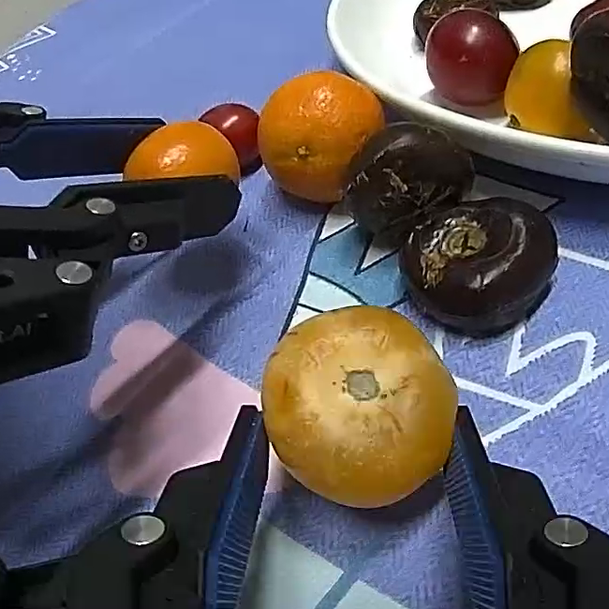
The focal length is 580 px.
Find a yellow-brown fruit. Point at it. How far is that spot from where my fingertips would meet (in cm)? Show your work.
Where the fingertips would meet: at (362, 435), depth ≈ 12.9 cm
Yellow-brown fruit: at (358, 406), depth ≈ 10.9 cm
Forward = object depth − fingertip depth = 10.9 − 12.9 = -2.0 cm
Right of the fingertips ≈ -0.1 cm
Down from the fingertips ≈ -1.2 cm
Distance = √(forward² + right² + down²) = √((-2.0)² + (-0.1)² + (-1.2)²) = 2.3 cm
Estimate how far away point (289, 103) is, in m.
0.188
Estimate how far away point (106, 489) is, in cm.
14.8
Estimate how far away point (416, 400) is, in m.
0.110
